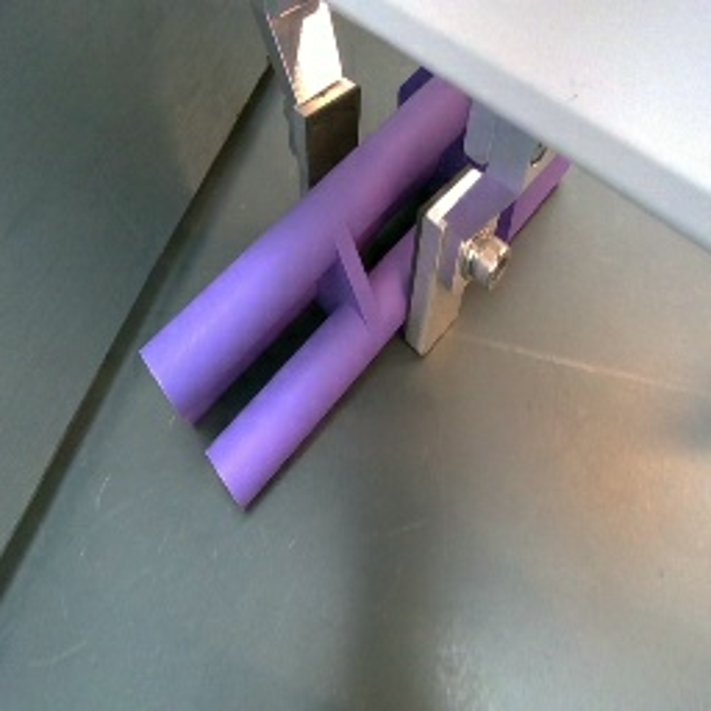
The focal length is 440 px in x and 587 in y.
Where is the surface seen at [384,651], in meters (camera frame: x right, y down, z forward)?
(0.009, 0.053, 0.104)

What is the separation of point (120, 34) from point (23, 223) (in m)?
0.07

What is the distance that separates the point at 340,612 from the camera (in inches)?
4.27

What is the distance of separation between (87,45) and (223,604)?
5.60 inches

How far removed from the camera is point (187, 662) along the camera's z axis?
0.10 metres

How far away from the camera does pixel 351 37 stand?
223 millimetres

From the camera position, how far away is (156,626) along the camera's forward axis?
10.9cm

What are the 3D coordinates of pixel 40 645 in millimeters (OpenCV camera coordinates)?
(-77, 54, 109)

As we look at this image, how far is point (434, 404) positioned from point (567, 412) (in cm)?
3.9

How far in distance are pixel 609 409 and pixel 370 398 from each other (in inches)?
2.79

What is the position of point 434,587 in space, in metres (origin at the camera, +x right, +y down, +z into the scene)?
(0.022, 0.044, 0.110)

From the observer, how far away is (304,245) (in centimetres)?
11.9

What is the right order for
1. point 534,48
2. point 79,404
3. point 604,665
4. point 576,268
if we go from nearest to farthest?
point 534,48 → point 604,665 → point 79,404 → point 576,268

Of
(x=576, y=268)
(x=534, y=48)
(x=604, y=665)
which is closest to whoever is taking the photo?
(x=534, y=48)

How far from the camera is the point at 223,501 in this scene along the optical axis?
122mm

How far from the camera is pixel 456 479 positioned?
12.1 centimetres

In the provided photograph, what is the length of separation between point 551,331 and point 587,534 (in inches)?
1.95

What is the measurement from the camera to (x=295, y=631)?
107mm

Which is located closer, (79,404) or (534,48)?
(534,48)

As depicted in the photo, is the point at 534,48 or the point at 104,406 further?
the point at 104,406

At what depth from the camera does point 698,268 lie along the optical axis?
0.15 m

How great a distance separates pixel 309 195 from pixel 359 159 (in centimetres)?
1.8

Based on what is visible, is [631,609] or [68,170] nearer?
[631,609]
